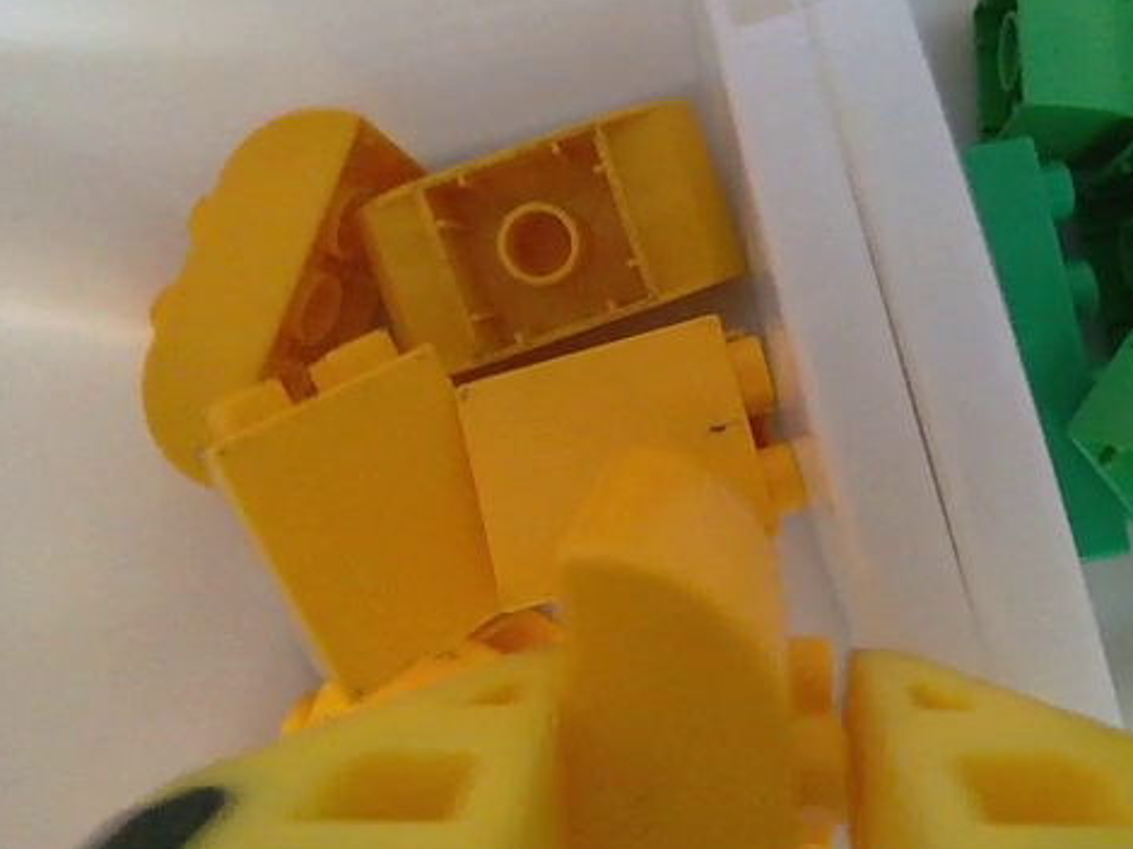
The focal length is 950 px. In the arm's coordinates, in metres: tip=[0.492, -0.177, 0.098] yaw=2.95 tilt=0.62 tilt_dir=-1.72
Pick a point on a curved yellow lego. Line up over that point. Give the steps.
Curved yellow lego: pixel (668, 582)
Spot straight below the gripper: (717, 696)
Offset right in the image: about -0.004 m
Offset up in the image: about 0.012 m
Image right, in the arm's axes = (cos(yaw), sin(yaw)) = (cos(2.95), sin(2.95)) = (-0.982, 0.190)
Image up, in the arm's axes = (-sin(yaw), cos(yaw)) = (-0.190, -0.982)
Move = offset right * image right + offset up * image up = -0.004 * (-0.982, 0.190) + 0.012 * (-0.190, -0.982) = (0.002, -0.013) m
New position = tip + move = (0.492, -0.177) + (0.002, -0.013) = (0.494, -0.190) m
Distance to move = sqrt(0.002^2 + (-0.013)^2) = 0.013 m
Lined up before the move (within 0.02 m)? 0.013 < 0.02, so yes
